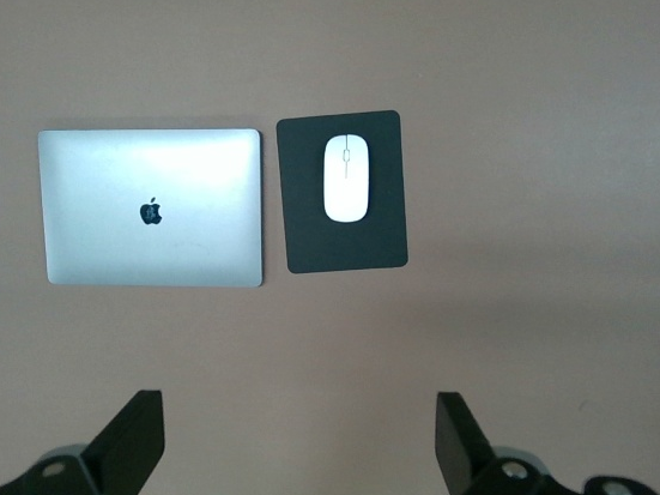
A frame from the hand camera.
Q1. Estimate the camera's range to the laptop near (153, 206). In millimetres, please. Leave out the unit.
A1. 628

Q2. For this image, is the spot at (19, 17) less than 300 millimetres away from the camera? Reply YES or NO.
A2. NO

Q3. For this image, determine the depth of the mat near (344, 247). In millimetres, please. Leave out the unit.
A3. 634

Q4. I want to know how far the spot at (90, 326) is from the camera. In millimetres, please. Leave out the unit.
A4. 661

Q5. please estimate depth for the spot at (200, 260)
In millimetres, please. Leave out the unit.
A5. 637

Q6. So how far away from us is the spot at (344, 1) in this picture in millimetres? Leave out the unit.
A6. 592

